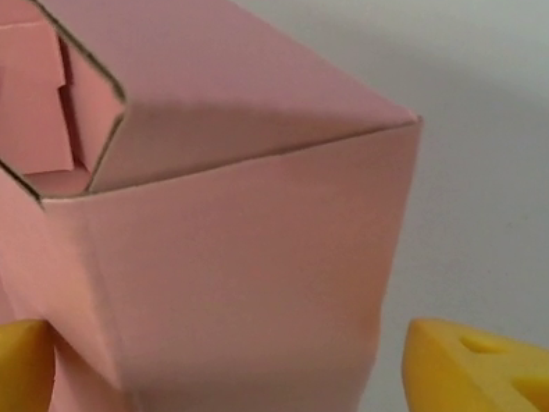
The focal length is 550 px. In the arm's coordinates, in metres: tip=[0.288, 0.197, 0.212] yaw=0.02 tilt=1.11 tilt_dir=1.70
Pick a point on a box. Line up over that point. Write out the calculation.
Box: pixel (225, 260)
Going straight down, the gripper lands at: (232, 341)
Gap right in the picture: about 0.005 m
Gap up in the picture: about 0.004 m
Picture right, in the arm's axes = (cos(yaw), sin(yaw)) = (cos(0.02), sin(0.02)) = (1.000, 0.020)
Picture up, in the arm's axes = (-sin(yaw), cos(yaw)) = (-0.020, 1.000)
Move = gap right * picture right + gap up * picture up = 0.005 * (1.000, 0.020) + 0.004 * (-0.020, 1.000) = (0.005, 0.004) m
New position = tip + move = (0.288, 0.197) + (0.005, 0.004) = (0.293, 0.201) m
Length of the move = sqrt(0.005^2 + 0.004^2) = 0.006 m
Lined up to begin with (within 0.02 m)? 0.006 < 0.02, so yes
